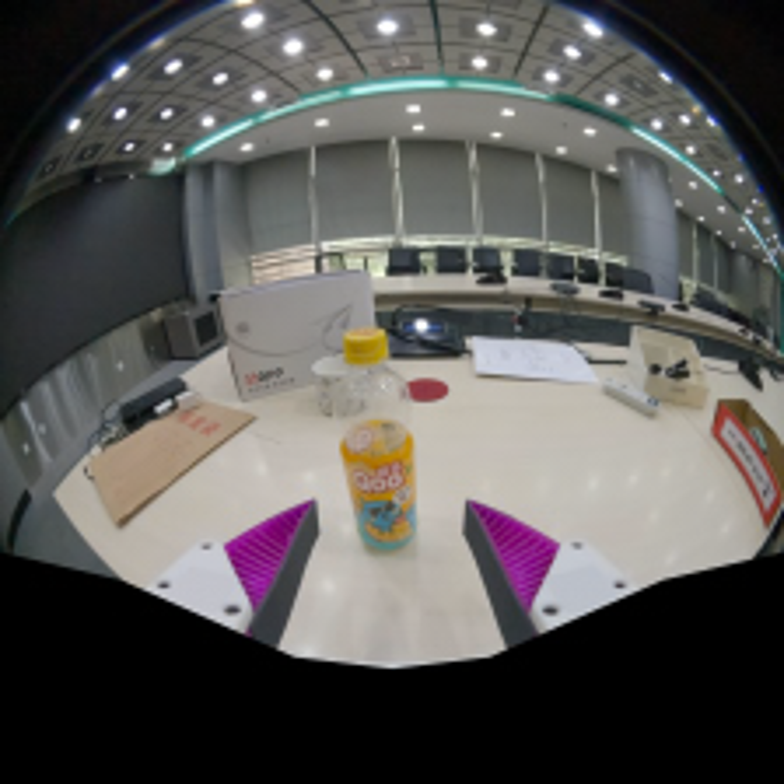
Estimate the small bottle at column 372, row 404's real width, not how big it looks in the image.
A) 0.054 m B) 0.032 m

A)

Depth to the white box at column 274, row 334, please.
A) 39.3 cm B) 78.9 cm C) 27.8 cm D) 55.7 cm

D)

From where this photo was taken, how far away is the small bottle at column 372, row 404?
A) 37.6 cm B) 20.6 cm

B)

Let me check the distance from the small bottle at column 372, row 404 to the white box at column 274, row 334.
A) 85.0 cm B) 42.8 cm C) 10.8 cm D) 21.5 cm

B)

